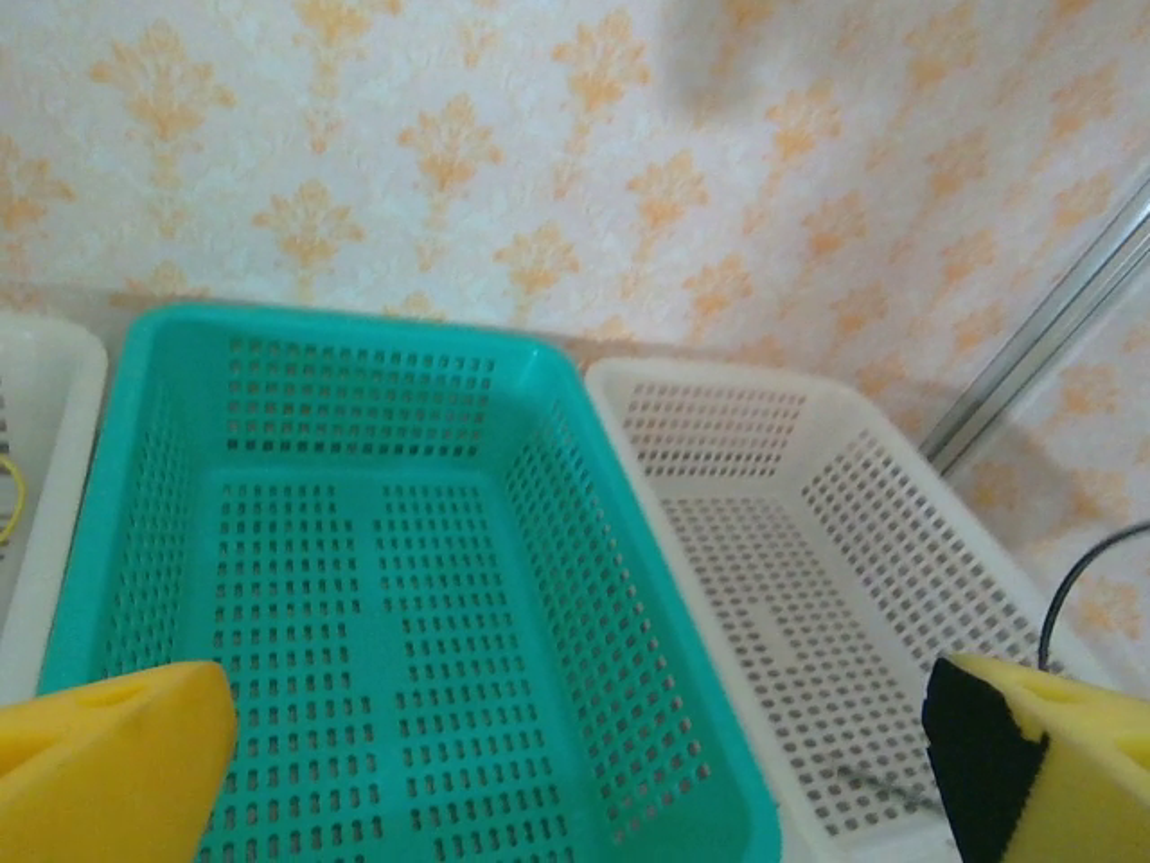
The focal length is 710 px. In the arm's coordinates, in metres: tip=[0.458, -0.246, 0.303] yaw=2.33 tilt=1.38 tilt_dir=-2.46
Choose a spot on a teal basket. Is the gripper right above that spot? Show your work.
Teal basket: at (538, 387)
Spot straight below the gripper: below the image
Offset right in the image ≈ 0.041 m
Offset up in the image ≈ 0.350 m
Image right, in the arm's axes = (cos(yaw), sin(yaw)) = (cos(2.33), sin(2.33)) = (-0.688, 0.725)
Image up, in the arm's axes = (-sin(yaw), cos(yaw)) = (-0.725, -0.688)
Move = offset right × image right + offset up × image up = 0.041 × (-0.688, 0.725) + 0.350 × (-0.725, -0.688) = (-0.282, -0.211) m
Goal = tip + move = (0.458, -0.246) + (-0.282, -0.211) = (0.176, -0.457) m
Distance to move = √((-0.282)² + (-0.211)²) = 0.352 m
Lined up (within 0.02 m)? 0.352 ≥ 0.02, so no
